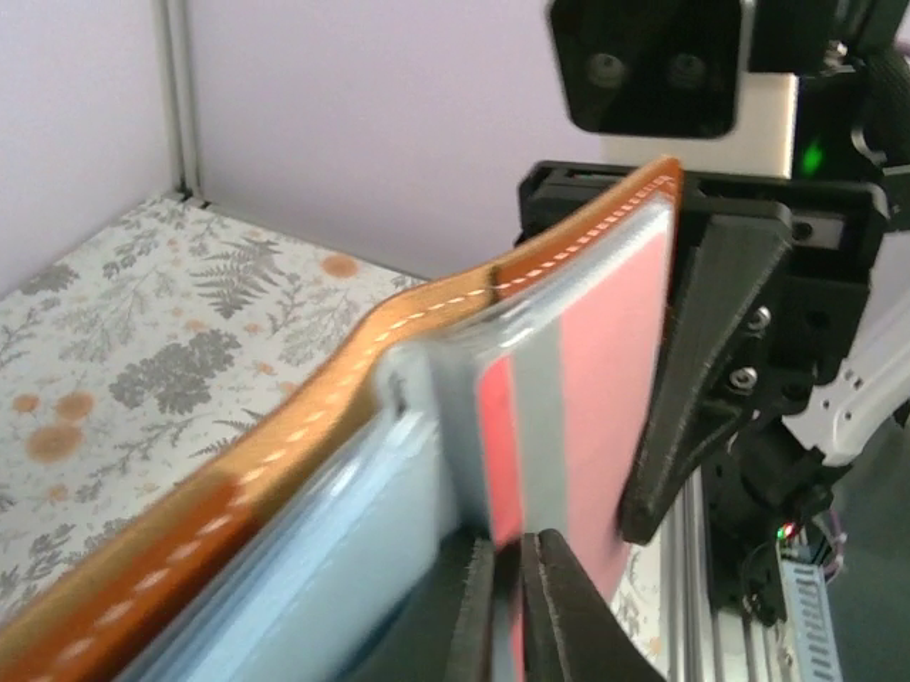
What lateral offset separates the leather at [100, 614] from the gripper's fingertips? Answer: left by 3 cm
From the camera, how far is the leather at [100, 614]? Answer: 5 cm
